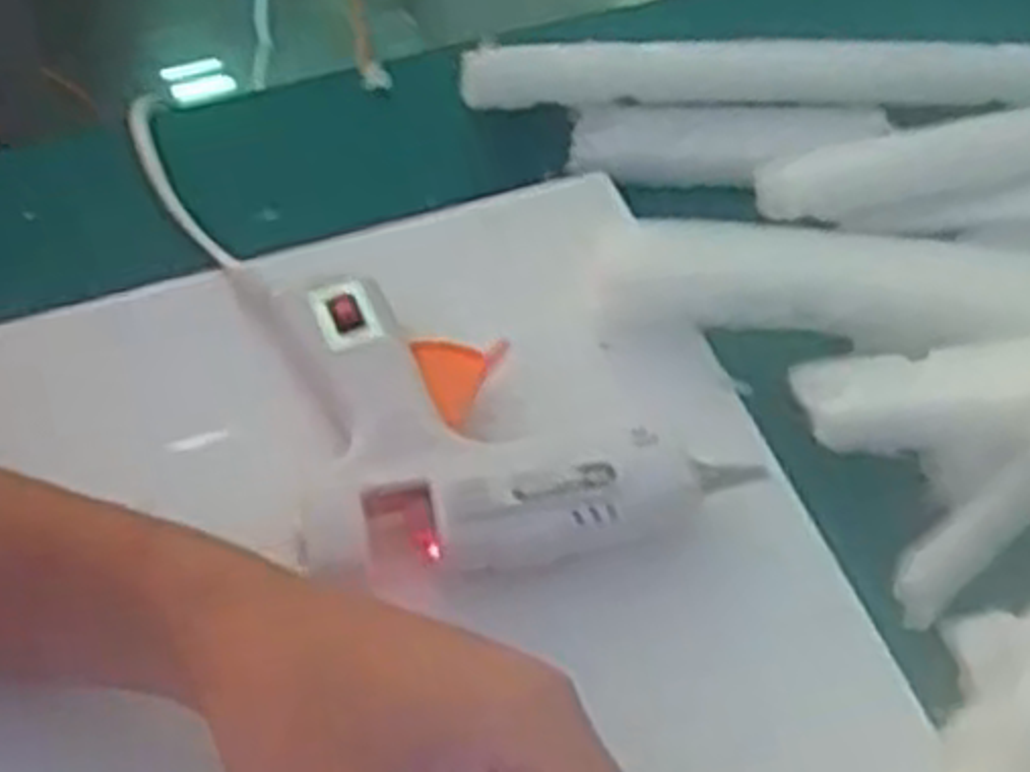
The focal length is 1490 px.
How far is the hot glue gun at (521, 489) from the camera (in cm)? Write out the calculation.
Opposite edges: (317, 479), (762, 476)
True size ≈ 14.0 cm
Apparent size = √((762 − 317)² + (479 − 476)²) = 445 px
Distance from the camera = focal length × true size / apparent size = 1490 × 14.0 / 445 = 46.9 cm
